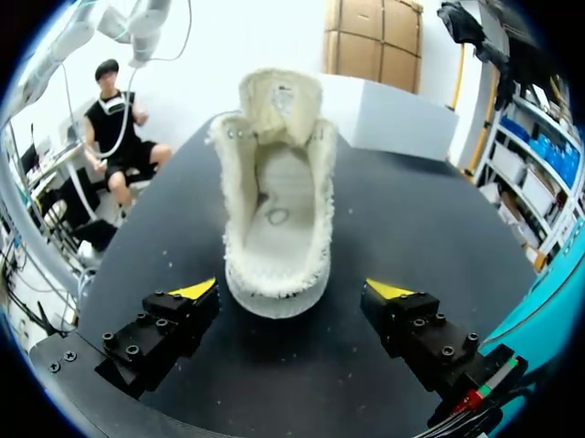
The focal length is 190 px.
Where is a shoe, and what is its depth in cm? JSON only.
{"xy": [275, 202], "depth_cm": 19.7}
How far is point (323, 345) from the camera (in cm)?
10.8
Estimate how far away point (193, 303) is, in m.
0.07
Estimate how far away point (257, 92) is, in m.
0.16
